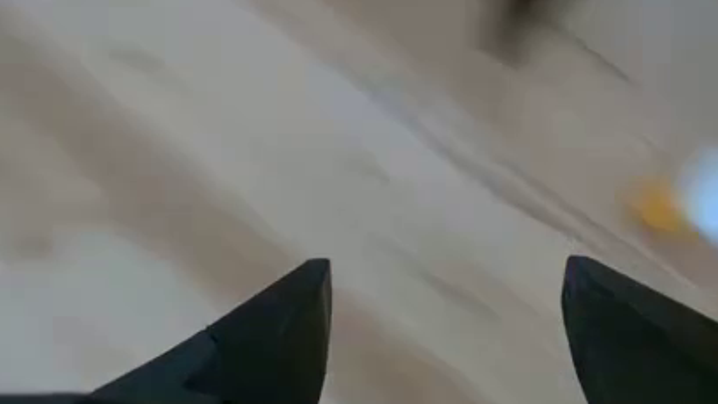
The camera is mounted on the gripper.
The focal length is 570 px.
<question>Which is the closer of the two, the surface at <560, 48> or the surface at <67, 81>?</question>
<answer>the surface at <560, 48></answer>
<question>Guess how far the surface at <603, 292> is from the lens. In cm, please.</question>
<answer>8.6 cm</answer>
<question>Depth check: which is nearer the camera, the surface at <153, 118> or the surface at <657, 216>?</question>
<answer>the surface at <657, 216></answer>
<question>What distance is the surface at <466, 16> from the camera at? In cm, please.</question>
<answer>24.2 cm</answer>
<question>How far does the camera sit from the surface at <55, 153>? In cm, please.</question>
<answer>27.1 cm</answer>
<question>Can you measure the surface at <560, 48> to the surface at <153, 118>? In cm, please.</question>
<answer>18.4 cm</answer>
